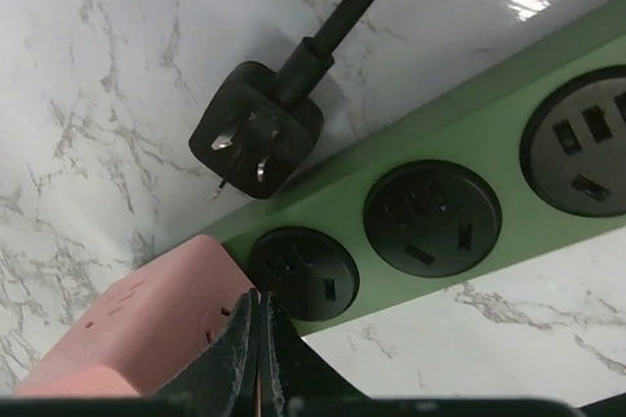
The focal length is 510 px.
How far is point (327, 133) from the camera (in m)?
0.17
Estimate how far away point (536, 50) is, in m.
0.13
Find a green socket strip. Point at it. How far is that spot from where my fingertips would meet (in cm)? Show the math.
Where the fingertips would meet: at (259, 305), depth ≈ 14.9 cm
Green socket strip: at (473, 124), depth ≈ 12.4 cm
Ahead = object depth − fingertip depth = 12.4 − 14.9 = -2.5 cm
Right of the fingertips ≈ 5.3 cm
Down from the fingertips ≈ -4.8 cm
Distance = √(ahead² + right² + down²) = √((-2.5)² + 5.3² + (-4.8)²) = 7.6 cm
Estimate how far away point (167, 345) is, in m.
0.13
